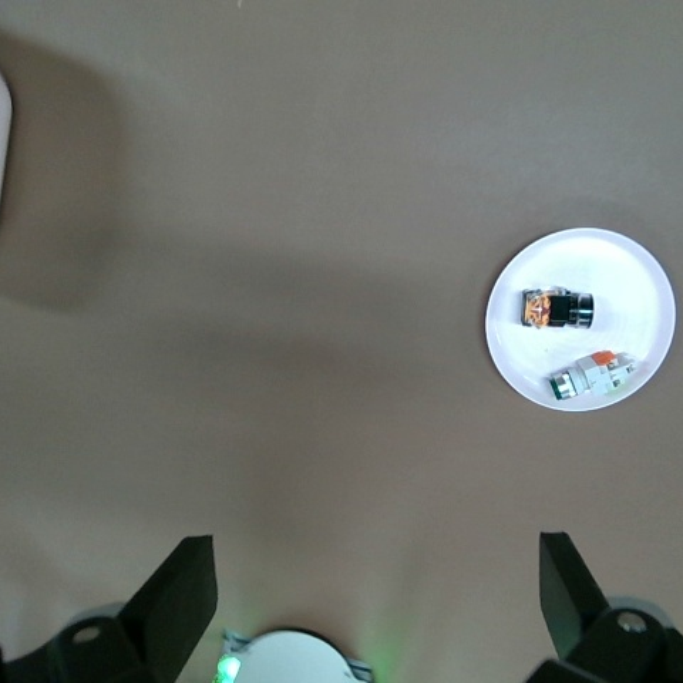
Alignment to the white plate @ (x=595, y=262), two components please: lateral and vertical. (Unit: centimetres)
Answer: Shift 19.3 cm right and 9.5 cm up.
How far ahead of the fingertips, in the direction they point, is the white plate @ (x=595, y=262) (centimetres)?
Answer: Roughly 38.7 cm ahead of the tips.
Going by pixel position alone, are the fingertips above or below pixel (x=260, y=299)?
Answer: The fingertips appear below pixel (x=260, y=299) in the photo.
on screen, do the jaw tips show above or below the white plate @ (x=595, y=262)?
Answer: The jaw tips appear below the white plate @ (x=595, y=262) in the picture.
